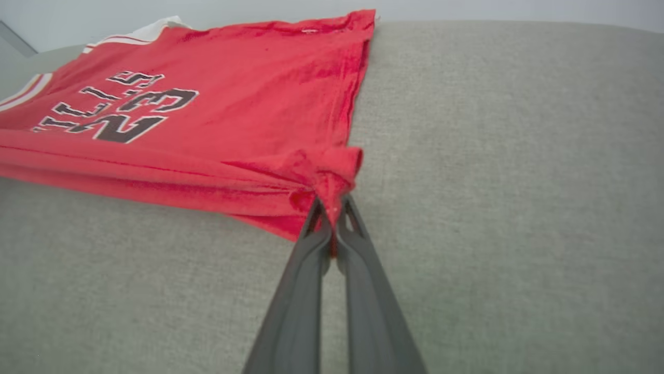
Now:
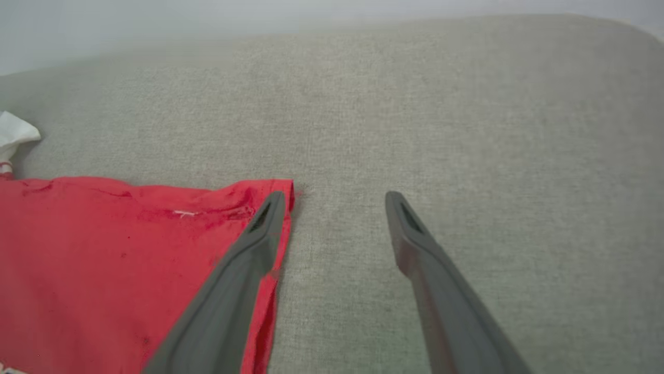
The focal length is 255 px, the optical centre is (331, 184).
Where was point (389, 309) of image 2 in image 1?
[457, 232]
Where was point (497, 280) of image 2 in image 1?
[559, 216]
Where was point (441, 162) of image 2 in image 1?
[502, 121]
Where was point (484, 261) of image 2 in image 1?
[546, 200]
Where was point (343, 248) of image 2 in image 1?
[412, 179]
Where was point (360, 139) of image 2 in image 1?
[426, 98]
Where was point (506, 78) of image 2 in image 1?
[557, 64]
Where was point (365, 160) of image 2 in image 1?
[431, 114]
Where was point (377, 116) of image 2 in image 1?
[441, 83]
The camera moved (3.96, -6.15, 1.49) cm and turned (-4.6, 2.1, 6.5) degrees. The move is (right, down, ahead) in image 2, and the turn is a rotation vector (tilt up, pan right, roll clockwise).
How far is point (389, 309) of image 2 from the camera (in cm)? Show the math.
Match in image 1: (457, 232)
Lens distortion: small
Corrected for the turn = (457, 232) rotated by (4.6, -2.1, -6.5) degrees = (448, 197)
Parallax in y = 197 − 309 = -112 px
Pixels from centre = 197 − 184 = 13 px
Depth = (focal length × move down − pixels from centre × move ahead) ÷ parallax = (255 × (-6.15) − 13 × 1.49) ÷ (-112) = (-1568.25 − 19.37) ÷ (-112) = -1587.62 ÷ (-112) = 14.2 cm
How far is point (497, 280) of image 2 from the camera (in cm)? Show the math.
Match in image 1: (559, 216)
Lens distortion: too large to triangulate
Estimated depth ≈ 13.9 cm
